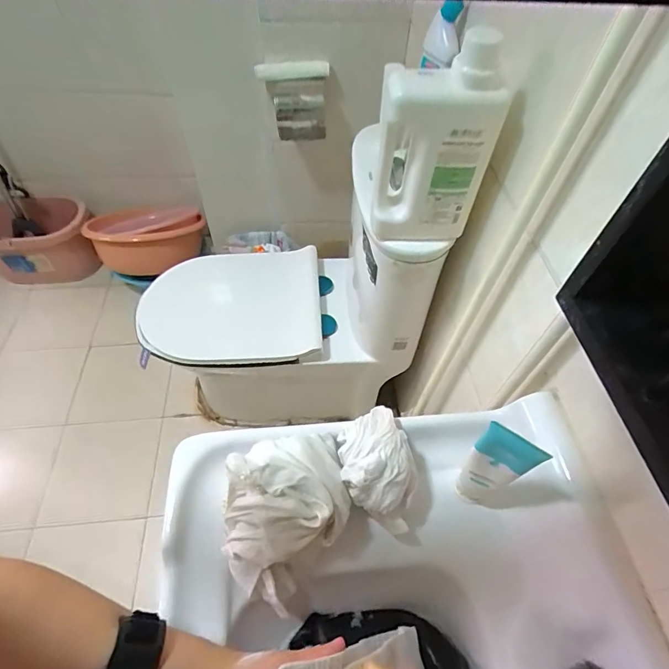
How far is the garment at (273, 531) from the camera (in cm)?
45.0
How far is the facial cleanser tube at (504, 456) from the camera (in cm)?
45.2
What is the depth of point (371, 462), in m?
0.447
